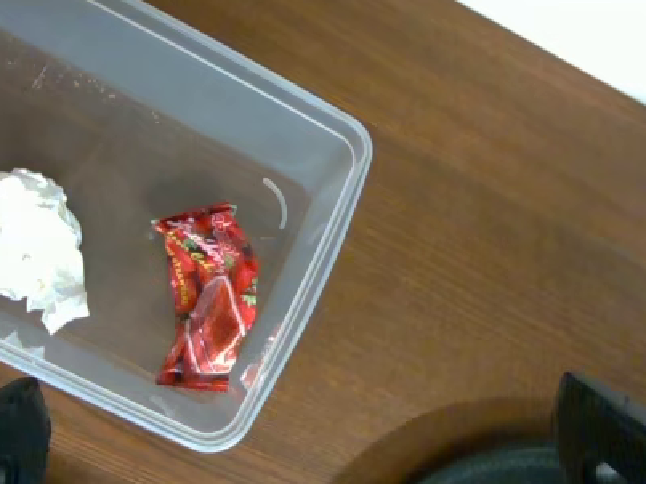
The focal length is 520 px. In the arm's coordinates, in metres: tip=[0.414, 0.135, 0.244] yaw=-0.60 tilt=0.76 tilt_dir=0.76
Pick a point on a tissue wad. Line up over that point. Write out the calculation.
Tissue wad: at (12, 255)
Going straight down, the gripper lands at: (228, 379)
Offset right in the picture ≈ -0.125 m
Offset up in the picture ≈ 0.066 m
Picture right, in the arm's axes = (cos(yaw), sin(yaw)) = (cos(-0.60), sin(-0.60)) = (0.825, -0.565)
Picture up, in the arm's axes = (-sin(yaw), cos(yaw)) = (0.565, 0.825)
Move = offset right × picture right + offset up × picture up = -0.125 × (0.825, -0.565) + 0.066 × (0.565, 0.825) = (-0.066, 0.125) m
Target = tip + move = (0.414, 0.135) + (-0.066, 0.125) = (0.348, 0.260) m
Distance to move = √((-0.066)² + 0.125²) = 0.141 m
Lined up before moving (within 0.02 m)? 0.141 ≥ 0.02, so no
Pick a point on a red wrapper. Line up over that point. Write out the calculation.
Red wrapper: at (212, 260)
Going straight down, the gripper lands at: (228, 379)
Offset right in the picture ≈ -0.013 m
Offset up in the picture ≈ 0.070 m
Picture right, in the arm's axes = (cos(yaw), sin(yaw)) = (cos(-0.60), sin(-0.60)) = (0.825, -0.565)
Picture up, in the arm's axes = (-sin(yaw), cos(yaw)) = (0.565, 0.825)
Move = offset right × picture right + offset up × picture up = -0.013 × (0.825, -0.565) + 0.070 × (0.565, 0.825) = (0.029, 0.065) m
Target = tip + move = (0.414, 0.135) + (0.029, 0.065) = (0.443, 0.200) m
Distance to move = √(0.029² + 0.065²) = 0.071 m
Lined up before moving (within 0.02 m)? 0.071 ≥ 0.02, so no
